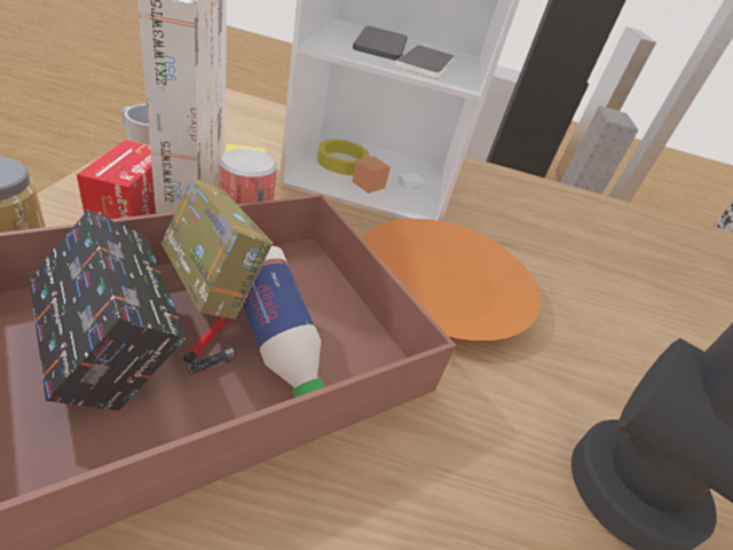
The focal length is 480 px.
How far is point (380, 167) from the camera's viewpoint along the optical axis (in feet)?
2.694

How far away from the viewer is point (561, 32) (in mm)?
2329

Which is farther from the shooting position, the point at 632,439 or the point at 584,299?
the point at 584,299

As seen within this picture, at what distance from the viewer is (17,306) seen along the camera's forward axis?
1.649ft

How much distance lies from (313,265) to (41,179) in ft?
7.096

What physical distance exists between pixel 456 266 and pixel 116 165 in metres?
0.485

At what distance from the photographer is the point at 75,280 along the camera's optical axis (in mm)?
430

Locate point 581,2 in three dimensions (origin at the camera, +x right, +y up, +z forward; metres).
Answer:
(1.010, 1.280, 2.243)

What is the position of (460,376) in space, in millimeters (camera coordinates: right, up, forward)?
(110, -118, 556)

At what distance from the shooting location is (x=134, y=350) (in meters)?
0.398

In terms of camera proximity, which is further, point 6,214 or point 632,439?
point 6,214

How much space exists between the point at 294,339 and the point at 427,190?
1.675 ft

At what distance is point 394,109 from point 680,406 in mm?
738

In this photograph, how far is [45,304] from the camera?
1.454 feet

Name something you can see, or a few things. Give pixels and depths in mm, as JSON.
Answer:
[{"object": "pen", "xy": [205, 339], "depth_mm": 507}, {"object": "box", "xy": [119, 182], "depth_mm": 580}, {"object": "phone", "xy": [380, 42], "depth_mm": 752}]

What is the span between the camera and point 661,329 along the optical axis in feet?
2.321

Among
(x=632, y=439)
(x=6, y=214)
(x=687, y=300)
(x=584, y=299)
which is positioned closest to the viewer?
(x=632, y=439)

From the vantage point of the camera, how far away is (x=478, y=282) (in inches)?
27.54
